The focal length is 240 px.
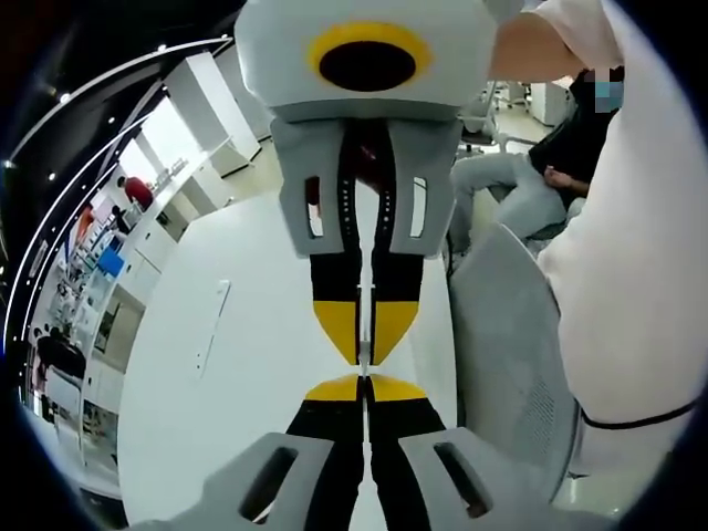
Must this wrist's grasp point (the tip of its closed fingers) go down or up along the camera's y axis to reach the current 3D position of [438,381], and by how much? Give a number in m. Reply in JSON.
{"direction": "down", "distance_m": 0.133}

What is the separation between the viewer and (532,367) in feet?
0.702

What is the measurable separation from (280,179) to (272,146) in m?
1.751

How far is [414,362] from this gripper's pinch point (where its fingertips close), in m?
0.274

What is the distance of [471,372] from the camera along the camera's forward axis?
12.47 inches

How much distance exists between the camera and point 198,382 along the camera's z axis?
0.435 meters

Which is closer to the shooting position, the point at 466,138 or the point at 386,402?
the point at 386,402

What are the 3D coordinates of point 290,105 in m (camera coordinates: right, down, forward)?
(-0.024, -0.055, 0.064)

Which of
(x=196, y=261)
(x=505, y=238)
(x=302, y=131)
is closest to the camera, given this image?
(x=302, y=131)

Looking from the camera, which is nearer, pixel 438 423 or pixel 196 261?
pixel 438 423

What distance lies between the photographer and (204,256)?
76.0cm

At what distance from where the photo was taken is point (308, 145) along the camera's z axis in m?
0.088

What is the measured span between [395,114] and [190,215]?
3.568 meters

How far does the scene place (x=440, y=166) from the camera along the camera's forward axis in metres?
0.088

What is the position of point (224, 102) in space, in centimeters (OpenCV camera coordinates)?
(-233.6, -281.3, 276.7)

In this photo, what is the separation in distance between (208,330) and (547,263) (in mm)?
764

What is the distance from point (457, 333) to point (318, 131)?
39.3 centimetres

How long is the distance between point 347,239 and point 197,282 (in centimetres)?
80.1

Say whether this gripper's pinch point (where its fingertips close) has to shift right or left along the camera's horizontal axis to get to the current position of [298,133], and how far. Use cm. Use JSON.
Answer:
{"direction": "left", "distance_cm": 2.4}

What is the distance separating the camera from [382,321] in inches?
4.50

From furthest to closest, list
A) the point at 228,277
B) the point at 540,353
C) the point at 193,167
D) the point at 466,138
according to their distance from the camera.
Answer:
the point at 193,167
the point at 466,138
the point at 228,277
the point at 540,353

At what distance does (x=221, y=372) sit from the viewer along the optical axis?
0.439 metres

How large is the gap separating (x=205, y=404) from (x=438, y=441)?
1.938ft

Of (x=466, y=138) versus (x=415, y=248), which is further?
(x=466, y=138)

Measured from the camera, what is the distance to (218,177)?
263.6 cm

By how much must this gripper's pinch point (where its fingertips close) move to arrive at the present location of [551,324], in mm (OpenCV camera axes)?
(230, 19, 78)

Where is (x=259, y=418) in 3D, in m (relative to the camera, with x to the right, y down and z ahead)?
(-0.196, 0.298, 0.355)
